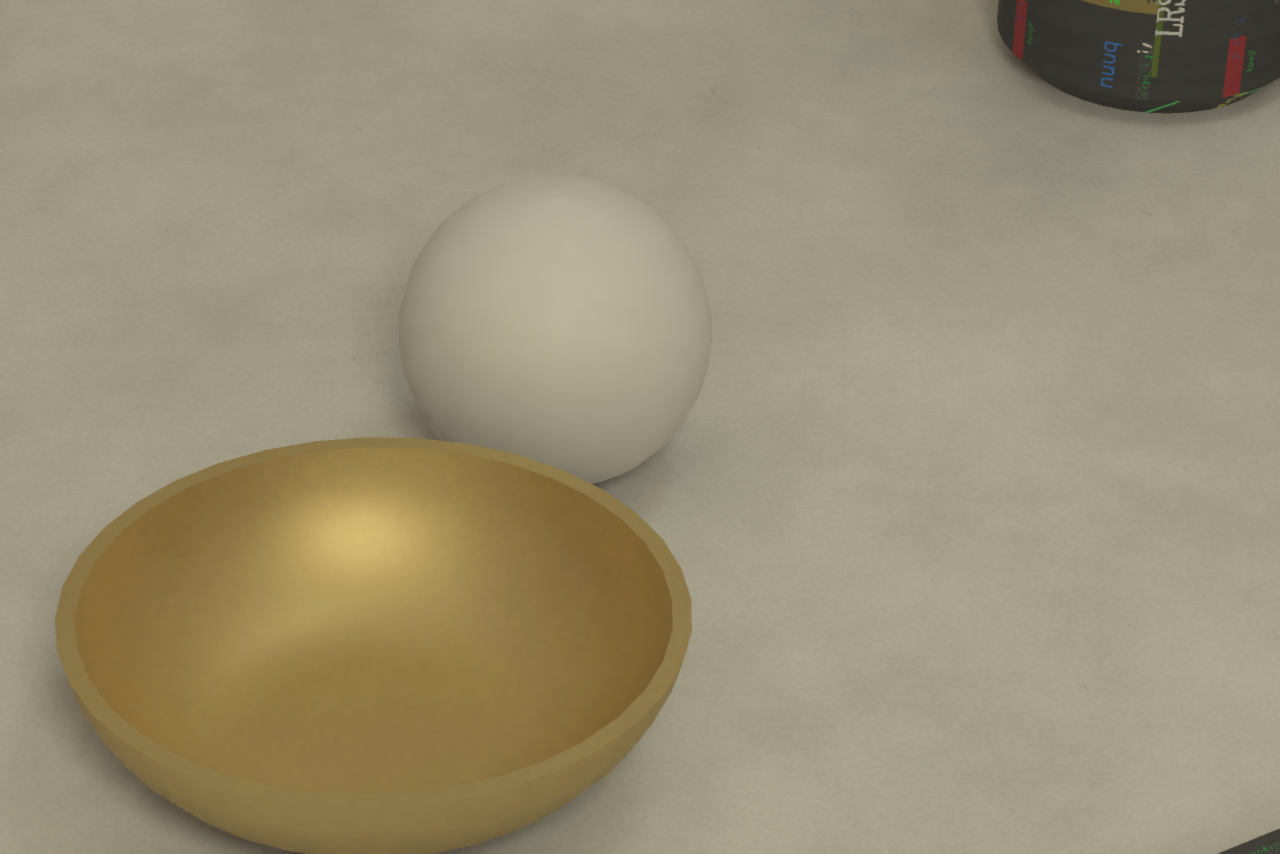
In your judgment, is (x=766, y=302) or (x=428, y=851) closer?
(x=428, y=851)

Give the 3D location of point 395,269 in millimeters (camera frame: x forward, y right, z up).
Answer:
(711, -47, 30)

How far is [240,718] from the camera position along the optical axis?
22.93 inches

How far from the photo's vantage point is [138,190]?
2.410 feet

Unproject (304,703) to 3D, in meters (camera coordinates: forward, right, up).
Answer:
(0.586, -0.054, -0.044)

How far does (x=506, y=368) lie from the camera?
2.015 ft

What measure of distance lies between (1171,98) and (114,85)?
22.1cm

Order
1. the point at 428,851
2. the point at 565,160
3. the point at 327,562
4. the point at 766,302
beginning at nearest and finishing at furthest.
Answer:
the point at 428,851
the point at 327,562
the point at 766,302
the point at 565,160

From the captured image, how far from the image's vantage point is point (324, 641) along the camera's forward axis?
1.969 feet

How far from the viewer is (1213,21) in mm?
756

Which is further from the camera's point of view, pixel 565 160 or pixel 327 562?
pixel 565 160

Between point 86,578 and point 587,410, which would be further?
point 587,410

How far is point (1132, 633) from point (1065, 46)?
190mm

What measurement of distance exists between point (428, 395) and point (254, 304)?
83 mm

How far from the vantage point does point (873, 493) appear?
64.8 cm

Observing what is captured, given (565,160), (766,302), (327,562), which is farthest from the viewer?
(565,160)

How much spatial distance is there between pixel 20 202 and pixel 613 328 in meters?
0.168

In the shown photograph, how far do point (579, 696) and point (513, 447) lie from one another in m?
0.056

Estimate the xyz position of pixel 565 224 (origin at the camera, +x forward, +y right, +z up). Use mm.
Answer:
(618, -13, 34)

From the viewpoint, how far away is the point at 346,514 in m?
0.607

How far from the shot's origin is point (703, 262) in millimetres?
716

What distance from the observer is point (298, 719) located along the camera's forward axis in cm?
58.3

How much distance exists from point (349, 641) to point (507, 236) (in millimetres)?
74
